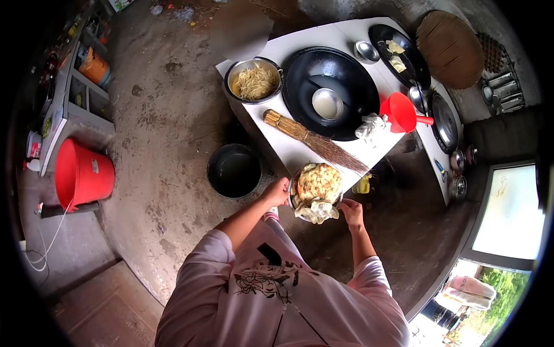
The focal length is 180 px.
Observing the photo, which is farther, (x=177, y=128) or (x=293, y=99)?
(x=177, y=128)

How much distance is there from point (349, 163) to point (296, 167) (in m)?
0.186

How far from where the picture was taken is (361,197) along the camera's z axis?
1.439 metres

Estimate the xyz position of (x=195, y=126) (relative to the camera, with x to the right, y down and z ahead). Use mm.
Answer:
(-663, -337, 1241)

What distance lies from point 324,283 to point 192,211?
119.2cm

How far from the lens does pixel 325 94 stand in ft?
2.176

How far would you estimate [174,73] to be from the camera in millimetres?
1204

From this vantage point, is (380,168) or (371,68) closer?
(371,68)

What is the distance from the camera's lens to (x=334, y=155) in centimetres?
57.5

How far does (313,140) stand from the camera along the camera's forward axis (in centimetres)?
56.2

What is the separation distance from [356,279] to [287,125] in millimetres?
495

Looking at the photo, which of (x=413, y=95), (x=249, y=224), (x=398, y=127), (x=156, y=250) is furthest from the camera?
(x=156, y=250)

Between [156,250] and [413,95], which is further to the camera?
[156,250]

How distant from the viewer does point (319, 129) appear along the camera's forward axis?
735 mm

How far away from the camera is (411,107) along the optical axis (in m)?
0.586

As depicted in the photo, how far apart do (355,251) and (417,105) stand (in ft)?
2.514

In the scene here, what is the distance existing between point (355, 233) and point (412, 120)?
55.1 centimetres

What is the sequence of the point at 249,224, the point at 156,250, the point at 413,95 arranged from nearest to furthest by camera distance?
the point at 249,224 → the point at 413,95 → the point at 156,250

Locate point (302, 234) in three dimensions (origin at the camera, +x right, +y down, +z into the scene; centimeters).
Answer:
(16.8, 50.4, 129.3)

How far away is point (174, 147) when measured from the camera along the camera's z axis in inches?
47.57

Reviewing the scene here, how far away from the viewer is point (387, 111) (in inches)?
22.45

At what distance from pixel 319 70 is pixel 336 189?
0.527m

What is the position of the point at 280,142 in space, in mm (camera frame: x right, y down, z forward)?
(-1, -91, 595)
